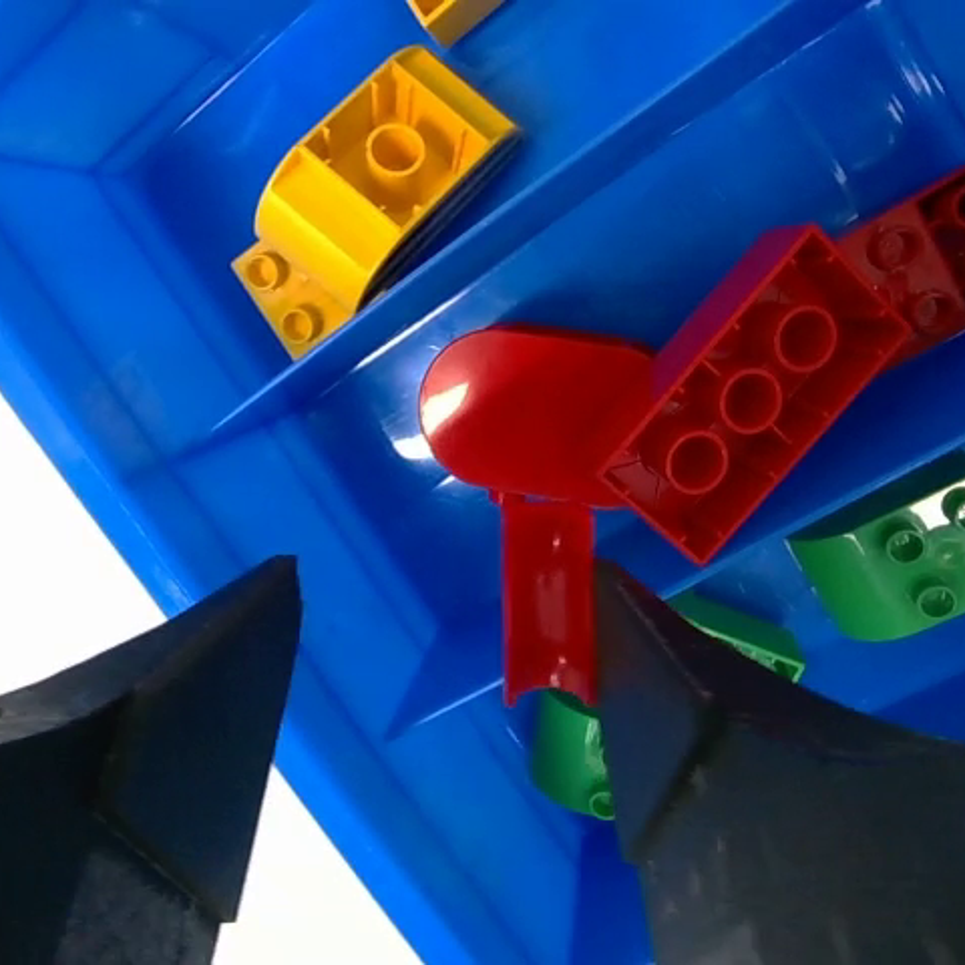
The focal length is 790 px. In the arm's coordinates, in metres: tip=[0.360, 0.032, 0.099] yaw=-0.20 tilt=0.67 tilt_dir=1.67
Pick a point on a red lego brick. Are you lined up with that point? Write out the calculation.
Red lego brick: at (795, 332)
Where the gripper would land, going straight down: (488, 517)
Error right in the image ≈ 0.064 m
Error up in the image ≈ 0.045 m
Image right, in the arm's axes = (cos(yaw), sin(yaw)) = (cos(-0.20), sin(-0.20)) = (0.980, -0.199)
Image up, in the arm's axes = (-sin(yaw), cos(yaw)) = (0.199, 0.980)
Move = error right × image right + error up × image up = 0.064 × (0.980, -0.199) + 0.045 × (0.199, 0.980) = (0.072, 0.031) m
Goal = tip + move = (0.360, 0.032) + (0.072, 0.031) = (0.432, 0.063) m
Length of the move = √(0.072² + 0.031²) = 0.078 m
Lined up (within 0.02 m)? 0.078 ≥ 0.02, so no
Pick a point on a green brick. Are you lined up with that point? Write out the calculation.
Green brick: at (931, 547)
Where the gripper would land, going straight down: (488, 517)
Error right in the image ≈ 0.103 m
Error up in the image ≈ -0.006 m
Image right, in the arm's axes = (cos(yaw), sin(yaw)) = (cos(-0.20), sin(-0.20)) = (0.980, -0.199)
Image up, in the arm's axes = (-sin(yaw), cos(yaw)) = (0.199, 0.980)
Move = error right × image right + error up × image up = 0.103 × (0.980, -0.199) + (-0.006) × (0.199, 0.980) = (0.100, -0.026) m
Goal = tip + move = (0.360, 0.032) + (0.100, -0.026) = (0.460, 0.006) m
Length of the move = √(0.100² + (-0.026)²) = 0.103 m
Lined up (within 0.02 m)? 0.103 ≥ 0.02, so no
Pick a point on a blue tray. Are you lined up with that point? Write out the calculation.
Blue tray: at (65, 159)
Where the gripper would land, going straight down: (488, 517)
Error right in the image ≈ -0.109 m
Error up in the image ≈ 0.086 m
Image right, in the arm's axes = (cos(yaw), sin(yaw)) = (cos(-0.20), sin(-0.20)) = (0.980, -0.199)
Image up, in the arm's axes = (-sin(yaw), cos(yaw)) = (0.199, 0.980)
Move = error right × image right + error up × image up = -0.109 × (0.980, -0.199) + 0.086 × (0.199, 0.980) = (-0.090, 0.106) m
Goal = tip + move = (0.360, 0.032) + (-0.090, 0.106) = (0.270, 0.138) m
Length of the move = √((-0.090)² + 0.106²) = 0.139 m
Lined up (within 0.02 m)? 0.139 ≥ 0.02, so no
